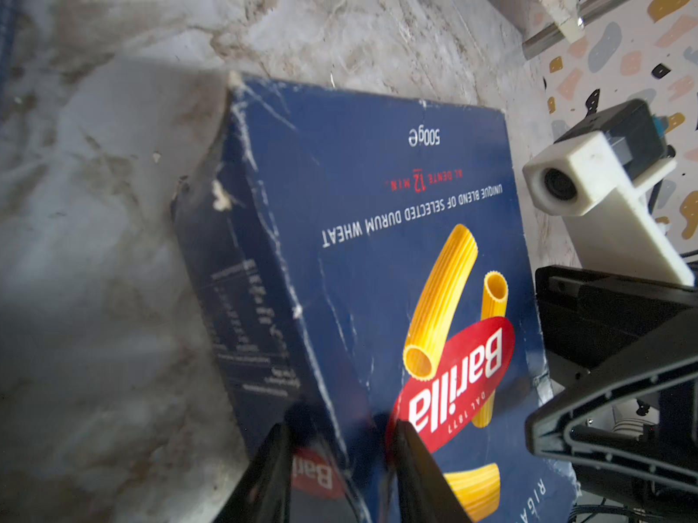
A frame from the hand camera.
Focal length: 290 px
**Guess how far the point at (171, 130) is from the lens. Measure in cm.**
About 11.5 cm.

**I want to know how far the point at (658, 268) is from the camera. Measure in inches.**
About 5.6 in.

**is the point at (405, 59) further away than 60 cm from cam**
No.

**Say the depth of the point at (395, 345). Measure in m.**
About 0.096 m.

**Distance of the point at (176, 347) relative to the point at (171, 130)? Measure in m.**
About 0.078 m.

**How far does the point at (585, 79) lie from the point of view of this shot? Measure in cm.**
About 50.9 cm.

